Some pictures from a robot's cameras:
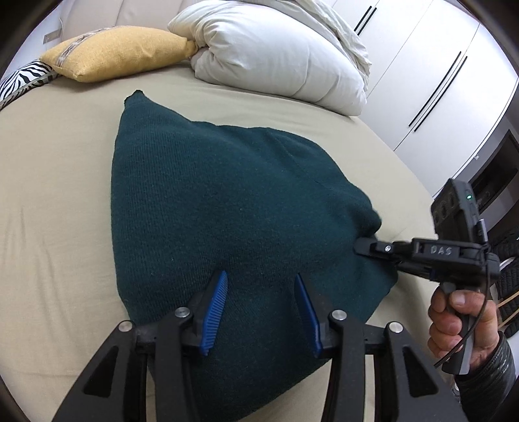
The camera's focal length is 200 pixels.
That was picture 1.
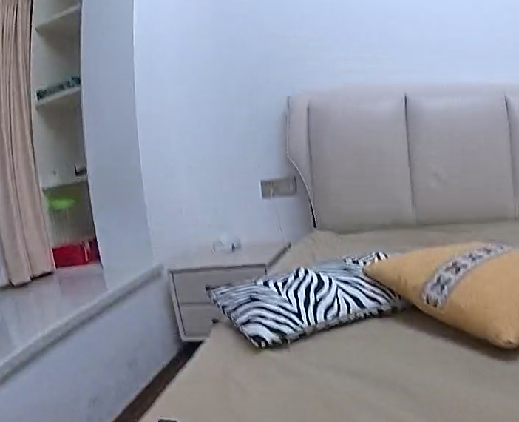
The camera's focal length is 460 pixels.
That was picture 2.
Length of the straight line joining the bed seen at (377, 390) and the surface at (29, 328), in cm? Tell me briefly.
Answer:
~104.0 centimeters
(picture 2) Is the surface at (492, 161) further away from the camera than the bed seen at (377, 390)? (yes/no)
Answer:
Yes.
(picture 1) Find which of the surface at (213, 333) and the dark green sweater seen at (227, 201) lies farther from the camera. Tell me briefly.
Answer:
The dark green sweater seen at (227, 201) is more distant.
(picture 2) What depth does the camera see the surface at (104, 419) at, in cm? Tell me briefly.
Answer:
About 127.8 centimeters from the camera.
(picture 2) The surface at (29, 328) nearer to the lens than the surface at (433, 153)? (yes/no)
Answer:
Yes.
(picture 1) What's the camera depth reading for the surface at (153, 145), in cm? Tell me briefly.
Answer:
Somewhere near 12.1 centimeters.
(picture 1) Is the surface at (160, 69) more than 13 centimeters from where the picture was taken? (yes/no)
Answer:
Yes.
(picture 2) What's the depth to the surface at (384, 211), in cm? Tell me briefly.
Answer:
About 164.9 centimeters from the camera.
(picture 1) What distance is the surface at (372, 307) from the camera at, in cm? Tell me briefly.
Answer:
Approximately 15.3 centimeters.
